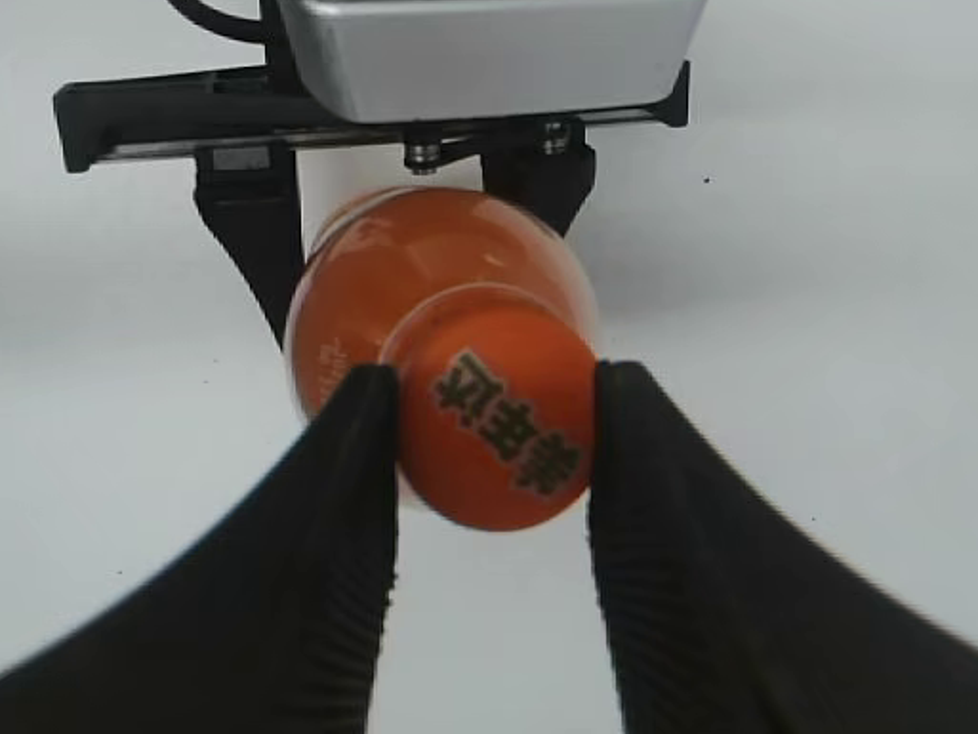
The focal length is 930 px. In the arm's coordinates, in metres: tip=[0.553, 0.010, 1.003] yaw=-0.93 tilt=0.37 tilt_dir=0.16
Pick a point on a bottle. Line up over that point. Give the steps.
Bottle: pixel (437, 319)
Going straight down, the gripper lands at: (499, 439)
Error right in the picture: about -0.008 m
Error up in the picture: about 0.016 m
Picture right, in the arm's axes = (cos(yaw), sin(yaw)) = (cos(-0.93), sin(-0.93)) = (0.598, -0.802)
Picture up, in the arm's axes = (-sin(yaw), cos(yaw)) = (0.802, 0.598)
Move = error right * picture right + error up * picture up = -0.008 * (0.598, -0.802) + 0.016 * (0.802, 0.598) = (0.008, 0.016) m
New position = tip + move = (0.553, 0.010) + (0.008, 0.016) = (0.561, 0.026) m
Length of the move = sqrt(0.008^2 + 0.016^2) = 0.018 m
Already lined up (within 0.02 m)? 0.018 < 0.02, so yes
